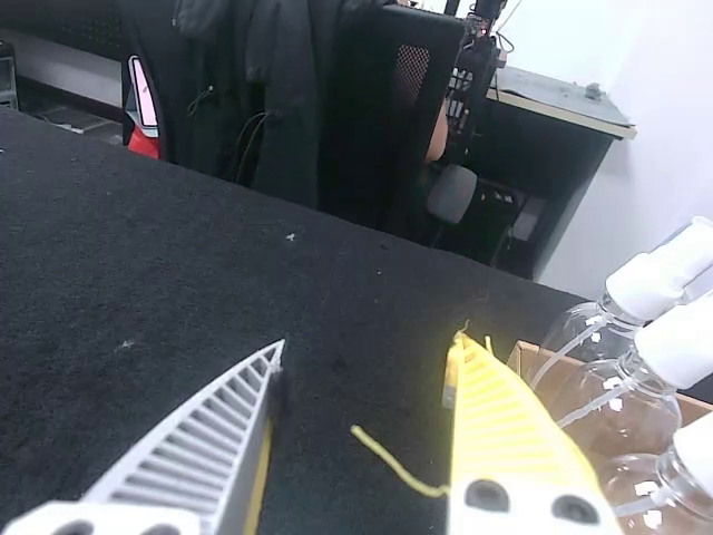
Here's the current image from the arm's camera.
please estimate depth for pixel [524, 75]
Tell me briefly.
Roughly 1.69 metres from the viewpoint.
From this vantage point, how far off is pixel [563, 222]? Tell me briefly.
That's 1.60 metres.
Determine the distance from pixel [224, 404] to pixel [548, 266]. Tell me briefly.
Somewhere around 1.79 metres.
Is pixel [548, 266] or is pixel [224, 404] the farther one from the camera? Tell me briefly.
pixel [548, 266]
